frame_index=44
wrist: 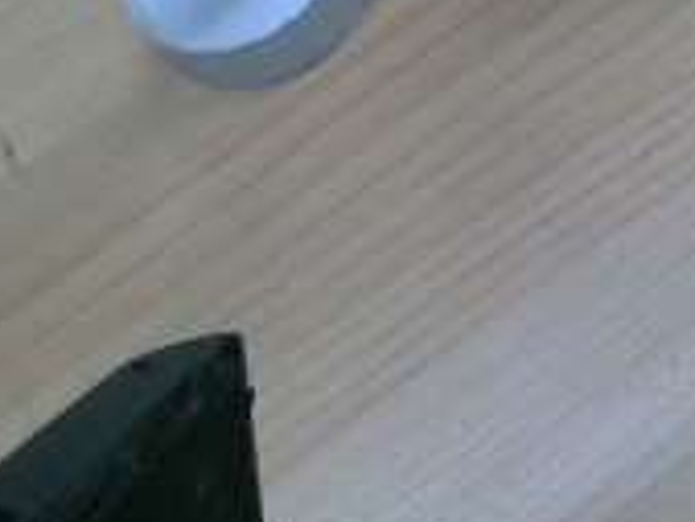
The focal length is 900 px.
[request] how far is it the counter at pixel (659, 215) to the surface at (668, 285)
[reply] 1.6 centimetres
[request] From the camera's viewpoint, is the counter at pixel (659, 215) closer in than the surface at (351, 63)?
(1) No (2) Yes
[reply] (2) Yes
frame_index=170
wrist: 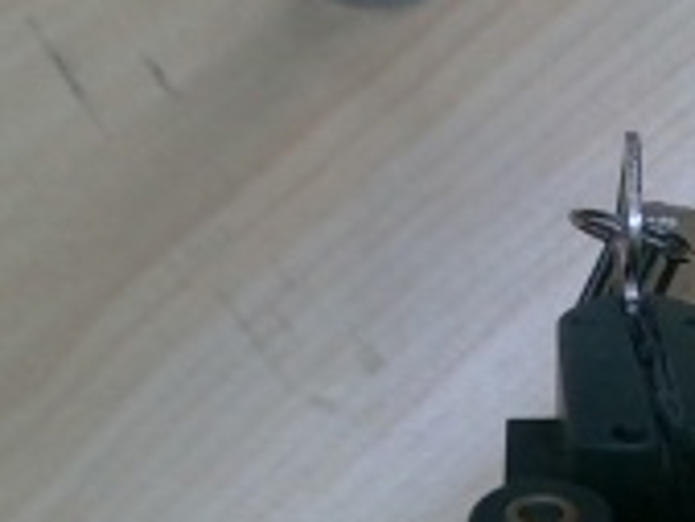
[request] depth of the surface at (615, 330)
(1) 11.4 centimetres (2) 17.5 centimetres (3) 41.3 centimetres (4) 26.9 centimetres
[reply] (1) 11.4 centimetres
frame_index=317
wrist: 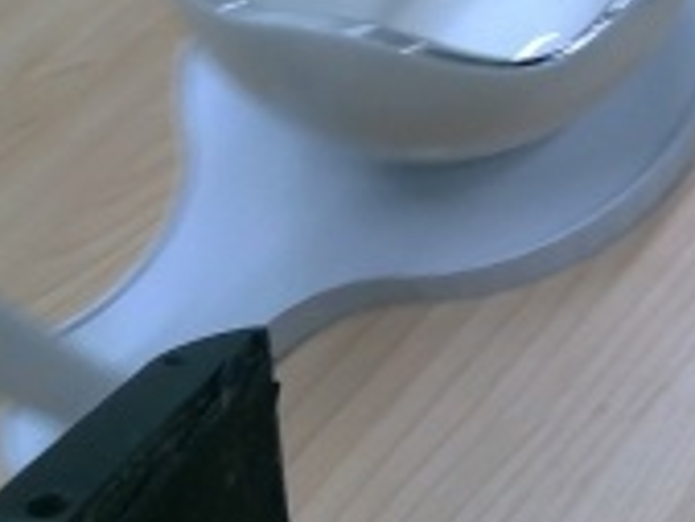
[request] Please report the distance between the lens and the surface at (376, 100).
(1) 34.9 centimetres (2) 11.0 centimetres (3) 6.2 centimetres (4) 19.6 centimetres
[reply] (4) 19.6 centimetres
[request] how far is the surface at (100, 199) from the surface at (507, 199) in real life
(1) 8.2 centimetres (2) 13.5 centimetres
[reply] (2) 13.5 centimetres
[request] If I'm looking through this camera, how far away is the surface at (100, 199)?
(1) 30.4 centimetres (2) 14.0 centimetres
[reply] (1) 30.4 centimetres
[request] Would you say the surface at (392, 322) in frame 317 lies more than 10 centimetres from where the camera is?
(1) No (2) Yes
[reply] (2) Yes
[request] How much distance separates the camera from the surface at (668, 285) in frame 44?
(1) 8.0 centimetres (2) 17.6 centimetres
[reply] (2) 17.6 centimetres
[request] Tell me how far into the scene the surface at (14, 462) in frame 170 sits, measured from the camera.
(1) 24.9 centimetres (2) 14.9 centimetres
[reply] (1) 24.9 centimetres
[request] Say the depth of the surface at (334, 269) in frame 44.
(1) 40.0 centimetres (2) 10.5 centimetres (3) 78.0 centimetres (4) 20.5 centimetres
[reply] (4) 20.5 centimetres
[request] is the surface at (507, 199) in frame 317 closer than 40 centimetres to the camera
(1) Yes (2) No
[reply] (1) Yes
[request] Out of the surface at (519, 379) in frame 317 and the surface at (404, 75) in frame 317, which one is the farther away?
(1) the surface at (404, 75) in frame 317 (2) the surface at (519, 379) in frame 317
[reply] (2) the surface at (519, 379) in frame 317
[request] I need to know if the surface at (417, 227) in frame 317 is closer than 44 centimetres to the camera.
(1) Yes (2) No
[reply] (1) Yes
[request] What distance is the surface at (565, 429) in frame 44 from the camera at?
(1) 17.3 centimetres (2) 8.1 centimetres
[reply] (1) 17.3 centimetres
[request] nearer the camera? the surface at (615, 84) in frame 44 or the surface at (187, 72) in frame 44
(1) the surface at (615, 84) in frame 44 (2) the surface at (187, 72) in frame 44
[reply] (1) the surface at (615, 84) in frame 44
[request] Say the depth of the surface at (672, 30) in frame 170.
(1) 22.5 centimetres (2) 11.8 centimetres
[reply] (1) 22.5 centimetres
